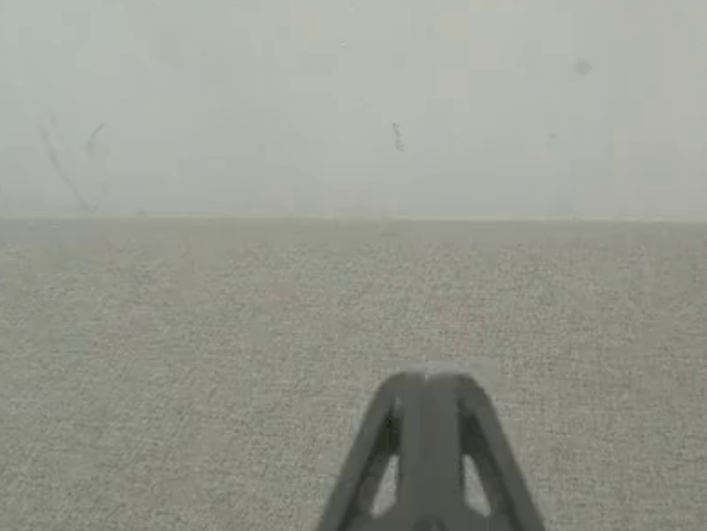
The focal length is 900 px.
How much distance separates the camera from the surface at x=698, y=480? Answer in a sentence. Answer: The surface at x=698, y=480 is at a depth of 28.0 cm.
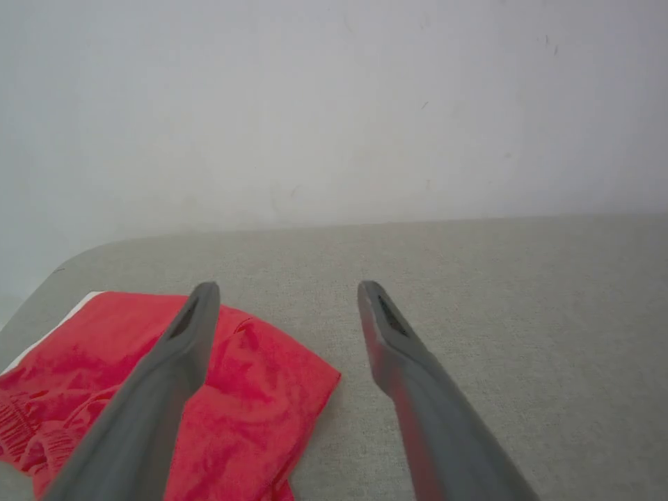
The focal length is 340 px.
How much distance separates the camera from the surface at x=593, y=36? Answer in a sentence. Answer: The surface at x=593, y=36 is at a depth of 49.3 cm.
